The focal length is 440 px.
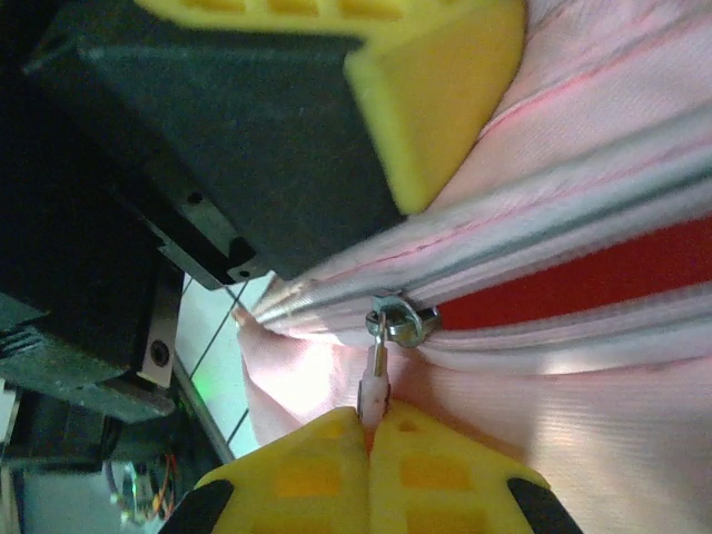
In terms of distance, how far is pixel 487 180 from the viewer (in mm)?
74

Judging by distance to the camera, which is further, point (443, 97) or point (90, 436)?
point (90, 436)

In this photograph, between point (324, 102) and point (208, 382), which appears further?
point (208, 382)

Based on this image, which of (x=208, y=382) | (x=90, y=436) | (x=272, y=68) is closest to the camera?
(x=272, y=68)

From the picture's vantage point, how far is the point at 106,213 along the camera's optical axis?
0.075 meters

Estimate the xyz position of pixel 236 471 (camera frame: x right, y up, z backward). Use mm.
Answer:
(-18, -30, -67)

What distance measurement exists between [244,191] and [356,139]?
2.1 cm

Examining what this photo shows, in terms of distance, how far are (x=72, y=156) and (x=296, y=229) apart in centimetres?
3.8

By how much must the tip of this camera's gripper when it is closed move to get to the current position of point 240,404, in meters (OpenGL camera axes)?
(-0.107, -0.087, -0.308)

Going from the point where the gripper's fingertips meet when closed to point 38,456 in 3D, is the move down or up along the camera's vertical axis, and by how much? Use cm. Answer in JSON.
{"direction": "down", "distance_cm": 10.4}

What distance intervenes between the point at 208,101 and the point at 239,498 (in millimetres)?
55

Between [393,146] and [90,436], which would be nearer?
[393,146]

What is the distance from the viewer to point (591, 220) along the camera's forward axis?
6.1 cm

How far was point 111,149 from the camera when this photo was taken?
70mm

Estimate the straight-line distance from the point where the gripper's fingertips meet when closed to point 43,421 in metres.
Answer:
0.352

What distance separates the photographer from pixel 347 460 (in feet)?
0.227

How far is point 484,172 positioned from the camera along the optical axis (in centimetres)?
7.6

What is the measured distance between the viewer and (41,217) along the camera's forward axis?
0.062m

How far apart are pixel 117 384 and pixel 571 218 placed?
0.083 meters

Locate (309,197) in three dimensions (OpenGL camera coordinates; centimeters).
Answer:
(-0.8, 1.3, -7.8)

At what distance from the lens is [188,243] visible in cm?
9.3

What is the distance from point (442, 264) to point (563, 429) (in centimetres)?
3.4

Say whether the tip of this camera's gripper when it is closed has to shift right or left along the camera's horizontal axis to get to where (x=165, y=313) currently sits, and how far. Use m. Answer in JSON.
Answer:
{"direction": "left", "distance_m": 0.043}

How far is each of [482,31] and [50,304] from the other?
0.079 meters

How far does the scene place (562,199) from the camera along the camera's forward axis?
64mm

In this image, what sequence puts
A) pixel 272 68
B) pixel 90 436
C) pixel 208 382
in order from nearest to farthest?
pixel 272 68 < pixel 90 436 < pixel 208 382

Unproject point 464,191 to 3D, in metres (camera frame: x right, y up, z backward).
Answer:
(0.019, 0.014, -0.077)
